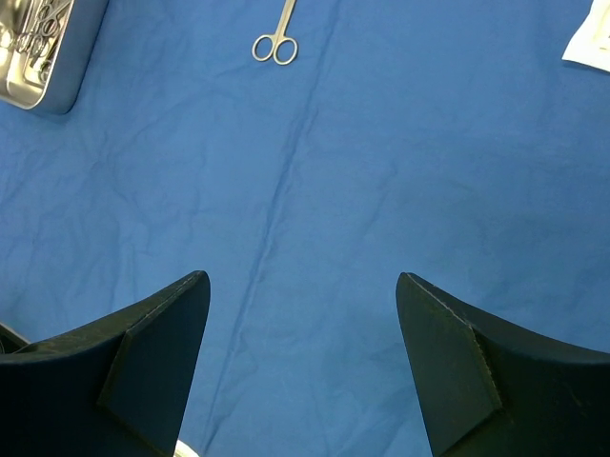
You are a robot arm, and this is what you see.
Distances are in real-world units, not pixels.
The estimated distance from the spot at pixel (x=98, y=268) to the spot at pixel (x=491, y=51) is 46.8 centimeters.
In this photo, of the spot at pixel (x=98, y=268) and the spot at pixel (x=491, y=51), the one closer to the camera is the spot at pixel (x=491, y=51).
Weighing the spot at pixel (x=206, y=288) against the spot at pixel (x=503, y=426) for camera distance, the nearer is the spot at pixel (x=503, y=426).
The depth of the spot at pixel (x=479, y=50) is 31.4 centimeters.
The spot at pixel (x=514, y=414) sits 6.4 centimeters from the camera.
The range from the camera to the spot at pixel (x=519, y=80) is 30.2 centimeters.
